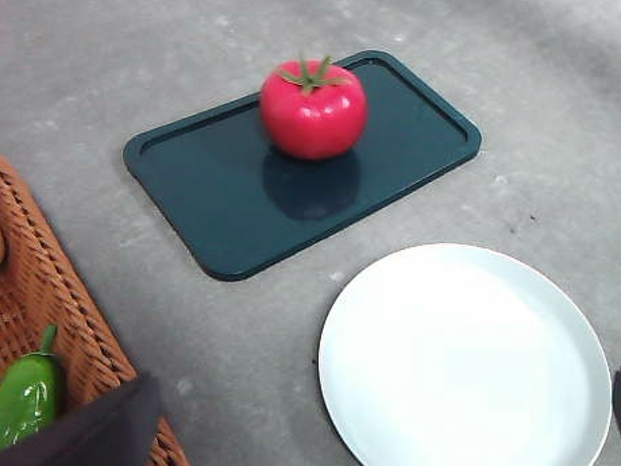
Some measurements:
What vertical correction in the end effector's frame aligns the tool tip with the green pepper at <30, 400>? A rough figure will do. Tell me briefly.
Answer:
You'd move 0.12m down.
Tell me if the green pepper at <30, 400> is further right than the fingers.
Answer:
no
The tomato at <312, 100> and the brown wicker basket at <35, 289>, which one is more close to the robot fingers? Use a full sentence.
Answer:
If you compare the tomato at <312, 100> and the brown wicker basket at <35, 289>, the one nearest the gripper jaws is the brown wicker basket.
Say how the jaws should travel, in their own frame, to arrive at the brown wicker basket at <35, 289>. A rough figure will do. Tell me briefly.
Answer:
Go 0.21m left, 0.08m down and 0.22m forward.
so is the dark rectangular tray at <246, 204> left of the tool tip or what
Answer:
yes
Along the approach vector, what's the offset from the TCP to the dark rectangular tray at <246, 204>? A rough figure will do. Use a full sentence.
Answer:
Counting only the direction the gripper points, the dark rectangular tray at <246, 204> is ahead of the jaw tips by 0.34m.
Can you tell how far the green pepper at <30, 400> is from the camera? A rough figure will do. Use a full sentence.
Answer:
The green pepper at <30, 400> appears at a camera distance of 0.32m.
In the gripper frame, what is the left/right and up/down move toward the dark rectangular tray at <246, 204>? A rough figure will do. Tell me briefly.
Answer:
It's 0.11m left and 0.07m down in the gripper's frame.
